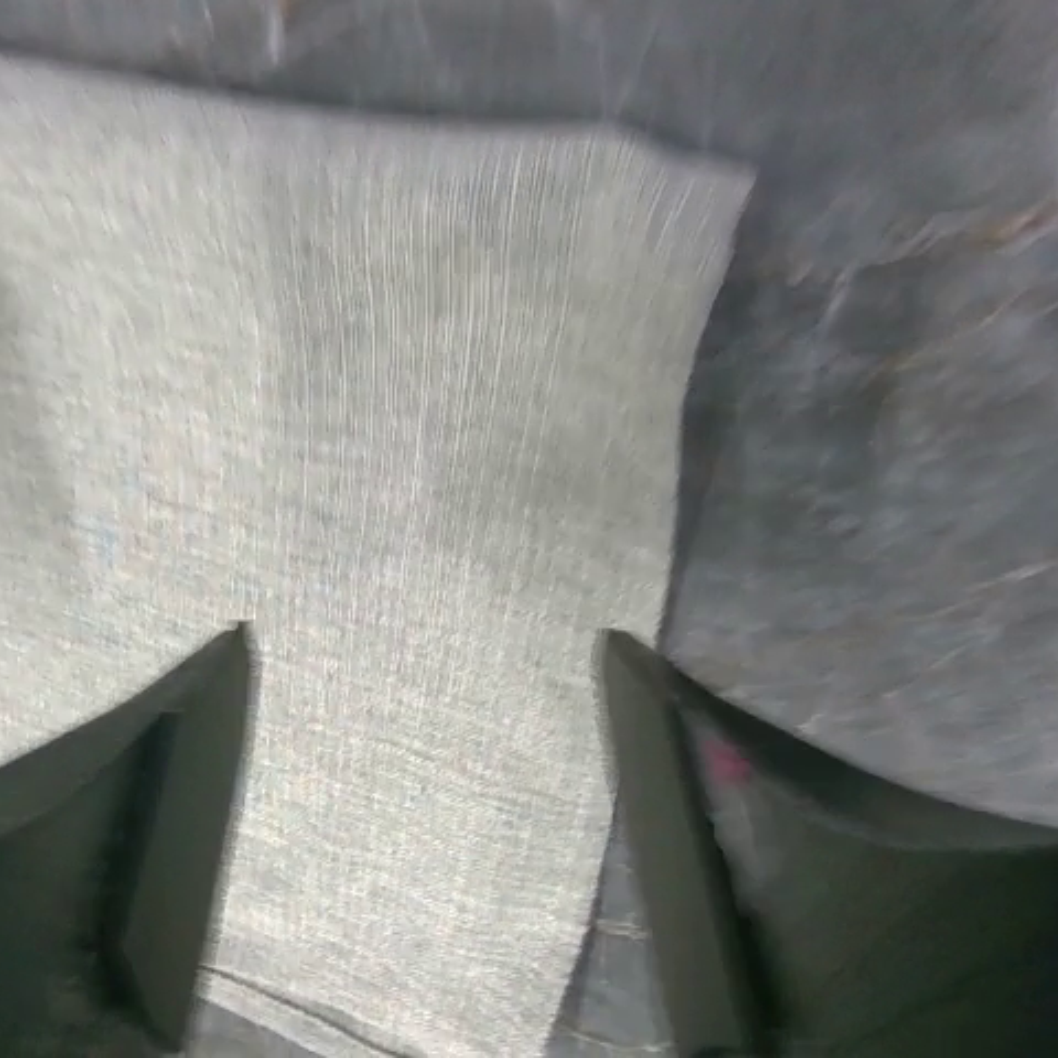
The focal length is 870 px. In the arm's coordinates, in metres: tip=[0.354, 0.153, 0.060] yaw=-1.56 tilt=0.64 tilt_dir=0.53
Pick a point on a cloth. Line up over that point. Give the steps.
Cloth: at (120, 369)
Spot straight below the gripper: (498, 564)
Error right in the picture ~ -0.095 m
Error up in the picture ~ 0.038 m
Picture right, in the arm's axes = (cos(yaw), sin(yaw)) = (cos(-1.56), sin(-1.56)) = (0.011, -1.000)
Picture up, in the arm's axes = (-sin(yaw), cos(yaw)) = (1.000, 0.011)
Move = error right * picture right + error up * picture up = -0.095 * (0.011, -1.000) + 0.038 * (1.000, 0.011) = (0.037, 0.095) m
Goal = tip + move = (0.354, 0.153) + (0.037, 0.095) = (0.391, 0.248) m
Length of the move = sqrt(0.037**2 + 0.095**2) = 0.102 m
Lined up before moving (within 0.02 m)? 0.102 >= 0.02, so no
